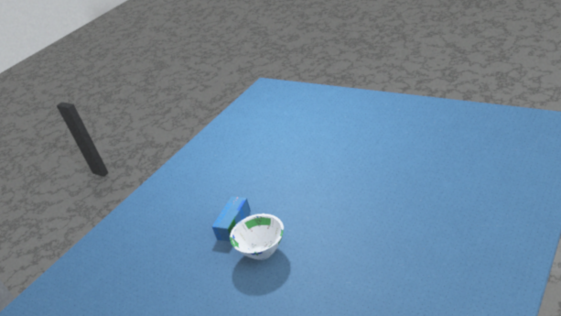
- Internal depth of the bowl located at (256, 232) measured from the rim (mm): 50
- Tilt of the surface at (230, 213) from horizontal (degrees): 1
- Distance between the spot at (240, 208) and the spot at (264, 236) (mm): 95
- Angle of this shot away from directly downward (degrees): 55
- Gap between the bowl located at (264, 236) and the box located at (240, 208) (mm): 29
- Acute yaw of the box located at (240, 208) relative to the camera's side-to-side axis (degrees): 69
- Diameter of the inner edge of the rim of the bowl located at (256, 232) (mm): 102
